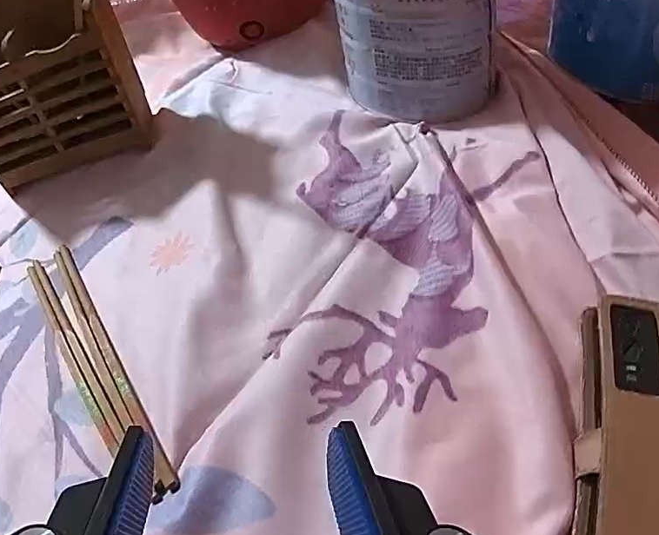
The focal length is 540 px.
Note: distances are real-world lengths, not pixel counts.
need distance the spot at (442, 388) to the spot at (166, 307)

167 mm.

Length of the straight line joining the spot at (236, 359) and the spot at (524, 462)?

158 mm.

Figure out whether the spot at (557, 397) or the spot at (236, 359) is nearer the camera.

The spot at (557, 397).

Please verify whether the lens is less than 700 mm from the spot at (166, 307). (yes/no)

Yes.

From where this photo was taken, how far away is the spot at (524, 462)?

220 mm.

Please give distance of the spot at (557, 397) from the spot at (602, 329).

42 mm.

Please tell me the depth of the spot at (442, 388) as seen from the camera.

253 mm.

